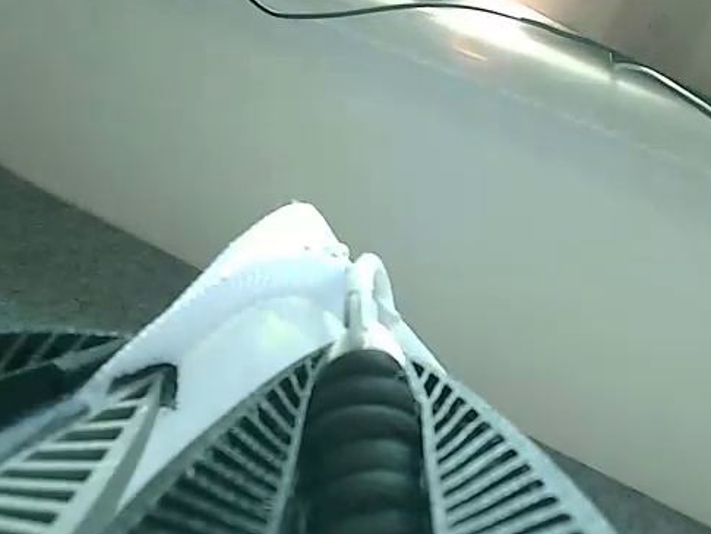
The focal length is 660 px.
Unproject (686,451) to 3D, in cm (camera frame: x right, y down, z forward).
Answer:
(20.7, 11.5, 40.4)

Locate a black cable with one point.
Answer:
(366, 12)

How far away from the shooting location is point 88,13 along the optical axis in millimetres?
475

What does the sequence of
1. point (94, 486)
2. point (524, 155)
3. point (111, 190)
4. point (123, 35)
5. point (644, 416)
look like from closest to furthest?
point (94, 486) < point (524, 155) < point (644, 416) < point (123, 35) < point (111, 190)

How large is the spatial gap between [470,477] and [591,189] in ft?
0.97

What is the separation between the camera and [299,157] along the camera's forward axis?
444 mm

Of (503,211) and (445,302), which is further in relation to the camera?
(445,302)

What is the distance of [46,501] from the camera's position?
8.5cm

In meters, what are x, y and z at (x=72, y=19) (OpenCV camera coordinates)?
(-0.201, -0.177, 0.486)

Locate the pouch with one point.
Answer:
(269, 286)

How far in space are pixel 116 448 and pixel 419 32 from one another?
300mm

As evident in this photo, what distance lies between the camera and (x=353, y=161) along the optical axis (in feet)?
1.40

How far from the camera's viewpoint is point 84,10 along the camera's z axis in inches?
18.74

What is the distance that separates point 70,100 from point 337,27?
0.825 feet

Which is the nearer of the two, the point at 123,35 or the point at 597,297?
the point at 597,297

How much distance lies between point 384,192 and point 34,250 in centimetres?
30.7

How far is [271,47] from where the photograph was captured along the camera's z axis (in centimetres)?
41.4

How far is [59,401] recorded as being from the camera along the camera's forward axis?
0.12 meters

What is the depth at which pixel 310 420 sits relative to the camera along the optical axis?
108 millimetres
